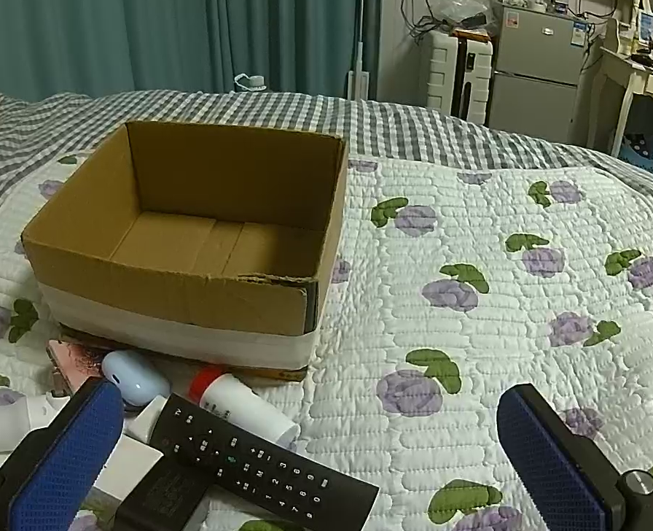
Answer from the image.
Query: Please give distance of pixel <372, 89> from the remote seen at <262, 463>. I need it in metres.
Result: 2.276 m
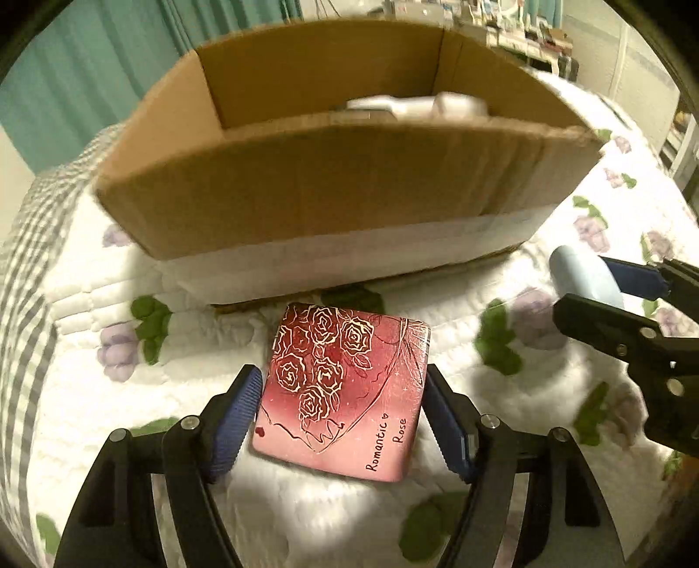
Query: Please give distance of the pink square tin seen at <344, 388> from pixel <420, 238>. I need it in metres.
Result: 0.071 m
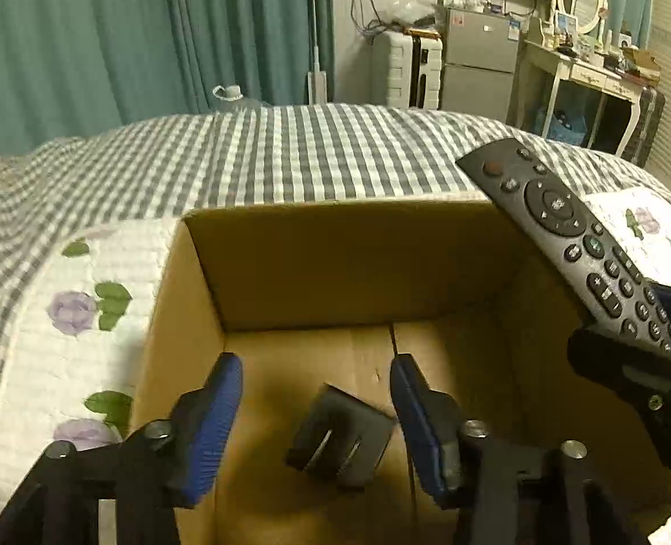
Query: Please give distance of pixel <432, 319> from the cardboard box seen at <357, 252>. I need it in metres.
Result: 0.097 m
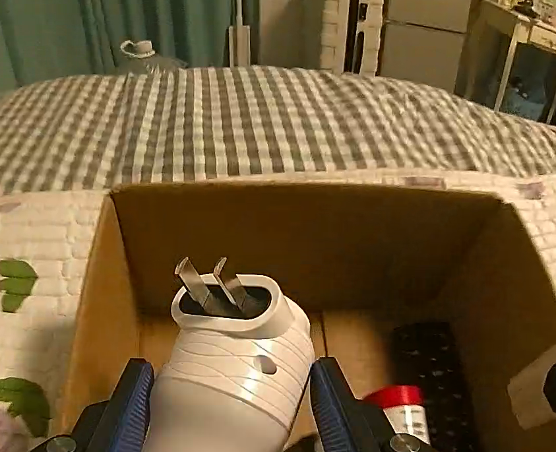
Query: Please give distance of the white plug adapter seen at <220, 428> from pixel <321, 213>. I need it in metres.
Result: 0.133 m
